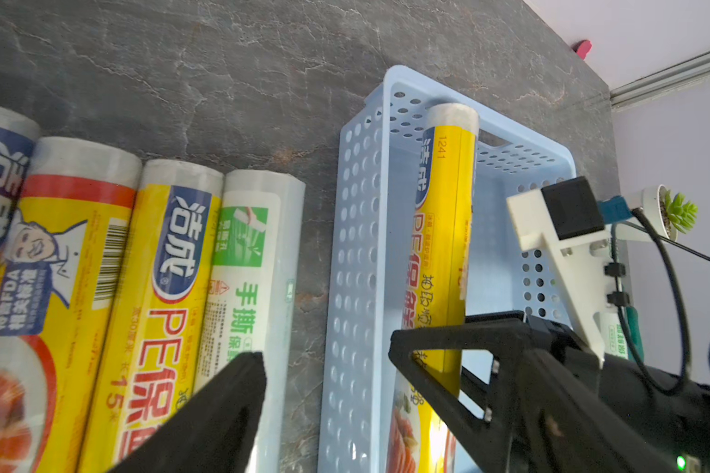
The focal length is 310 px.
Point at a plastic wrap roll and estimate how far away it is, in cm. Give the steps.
Position in the image: (248, 318)
Edge pixels: (205, 317), (291, 325)
Size in pixels = sqrt((291 - 205)^2 + (325 - 317)^2) = 86 px
Physical size ≈ 4.5 cm
Distance from the camera = focal length * physical size / size in pixels = 310 * 4.5 / 86 = 16.2 cm
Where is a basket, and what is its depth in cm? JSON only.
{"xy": [519, 160], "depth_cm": 32.7}
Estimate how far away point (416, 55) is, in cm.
34.3
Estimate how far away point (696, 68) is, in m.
0.658
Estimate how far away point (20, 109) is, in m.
0.160
